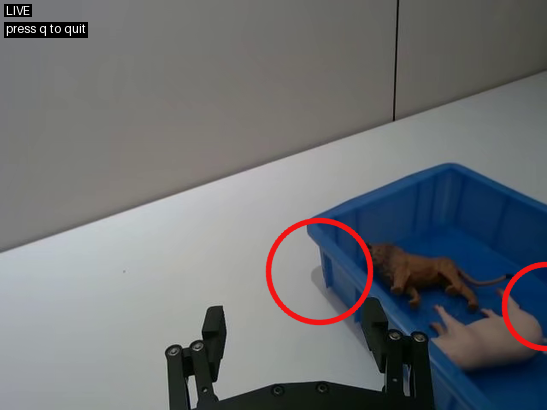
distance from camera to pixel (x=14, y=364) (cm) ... 29
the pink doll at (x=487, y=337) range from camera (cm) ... 23
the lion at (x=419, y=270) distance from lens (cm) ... 29
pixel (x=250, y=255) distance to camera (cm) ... 37
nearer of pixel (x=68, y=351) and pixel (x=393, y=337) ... pixel (x=393, y=337)
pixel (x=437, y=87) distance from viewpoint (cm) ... 62
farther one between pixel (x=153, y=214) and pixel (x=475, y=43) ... pixel (x=475, y=43)
